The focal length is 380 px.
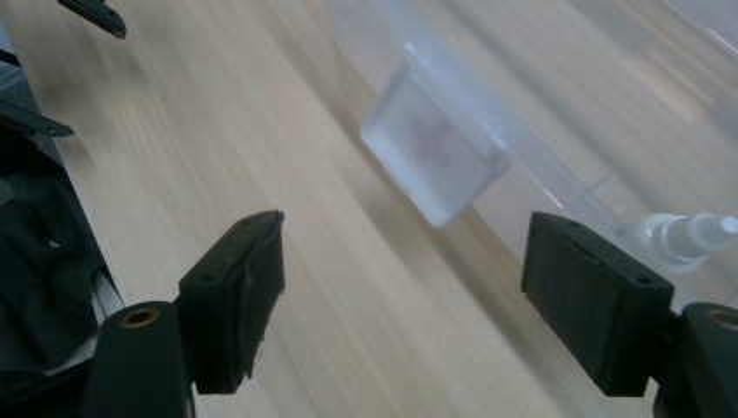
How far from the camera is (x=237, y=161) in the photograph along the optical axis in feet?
0.850

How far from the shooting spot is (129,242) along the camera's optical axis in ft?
0.816

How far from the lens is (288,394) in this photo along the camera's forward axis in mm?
214

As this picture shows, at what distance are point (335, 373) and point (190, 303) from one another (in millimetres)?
168

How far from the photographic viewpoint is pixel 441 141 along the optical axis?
0.569ft

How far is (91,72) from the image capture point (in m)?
0.291

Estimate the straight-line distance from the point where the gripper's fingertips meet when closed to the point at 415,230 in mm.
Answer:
125

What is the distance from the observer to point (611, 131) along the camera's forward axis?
0.245 meters

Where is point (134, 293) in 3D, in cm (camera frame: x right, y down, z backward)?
(-14.8, 5.4, -23.9)

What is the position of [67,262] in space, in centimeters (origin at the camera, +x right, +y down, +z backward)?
(-24.9, 4.4, -31.0)

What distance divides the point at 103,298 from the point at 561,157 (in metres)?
0.357

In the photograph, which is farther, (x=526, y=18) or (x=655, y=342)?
(x=526, y=18)

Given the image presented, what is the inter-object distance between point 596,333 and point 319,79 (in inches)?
9.62

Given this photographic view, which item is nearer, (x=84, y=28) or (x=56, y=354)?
(x=56, y=354)

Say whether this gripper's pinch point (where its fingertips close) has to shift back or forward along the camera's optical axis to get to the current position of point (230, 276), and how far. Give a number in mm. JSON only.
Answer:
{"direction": "back", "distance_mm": 42}

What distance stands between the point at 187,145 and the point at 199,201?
44mm

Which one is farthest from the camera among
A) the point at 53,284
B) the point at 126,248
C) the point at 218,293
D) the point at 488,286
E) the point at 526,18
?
the point at 53,284

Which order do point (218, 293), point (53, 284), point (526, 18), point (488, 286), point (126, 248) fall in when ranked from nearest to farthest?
point (218, 293), point (488, 286), point (126, 248), point (526, 18), point (53, 284)

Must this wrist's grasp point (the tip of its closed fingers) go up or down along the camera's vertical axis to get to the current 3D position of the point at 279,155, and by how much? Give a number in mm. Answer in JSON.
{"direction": "up", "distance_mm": 42}

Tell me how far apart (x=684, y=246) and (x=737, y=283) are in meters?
0.095

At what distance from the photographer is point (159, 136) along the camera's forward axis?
0.885ft

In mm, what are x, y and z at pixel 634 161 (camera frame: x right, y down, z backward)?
(169, -30, -238)

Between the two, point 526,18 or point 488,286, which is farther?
point 526,18

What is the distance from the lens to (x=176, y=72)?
28.5cm

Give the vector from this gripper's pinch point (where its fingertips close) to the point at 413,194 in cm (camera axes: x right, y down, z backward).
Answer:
(1.3, -1.4, -7.3)

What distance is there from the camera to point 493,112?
145mm
